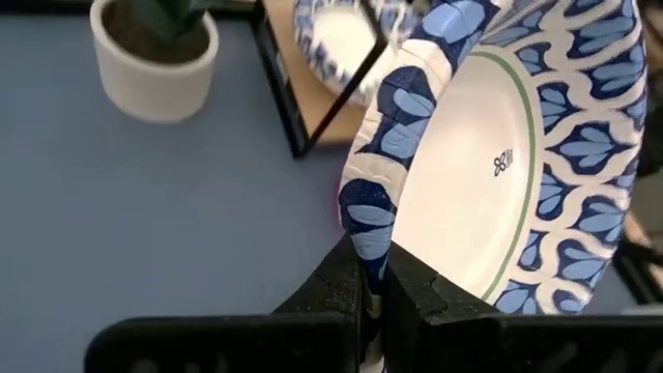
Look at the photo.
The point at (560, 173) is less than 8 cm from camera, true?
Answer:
No
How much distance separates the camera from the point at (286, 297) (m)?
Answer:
Around 0.318 m.
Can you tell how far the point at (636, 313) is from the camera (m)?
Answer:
Depth: 0.489 m.
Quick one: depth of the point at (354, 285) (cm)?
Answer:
That's 6.9 cm.
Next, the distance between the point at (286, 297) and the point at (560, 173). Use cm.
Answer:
approx 24.5 cm
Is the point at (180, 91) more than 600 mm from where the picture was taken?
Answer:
No
